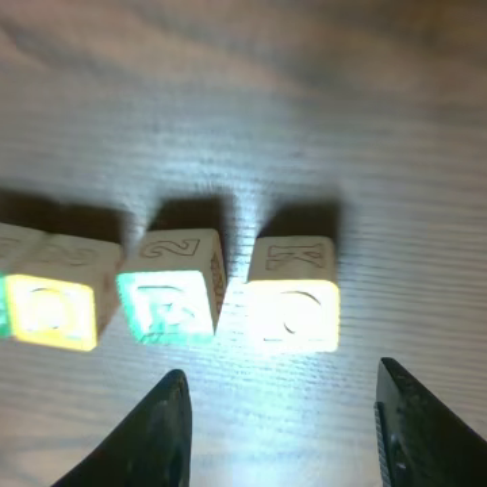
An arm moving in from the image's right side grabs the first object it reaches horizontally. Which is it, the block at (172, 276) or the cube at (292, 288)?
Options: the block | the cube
the cube
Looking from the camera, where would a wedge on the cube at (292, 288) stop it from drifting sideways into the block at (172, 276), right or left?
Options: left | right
left
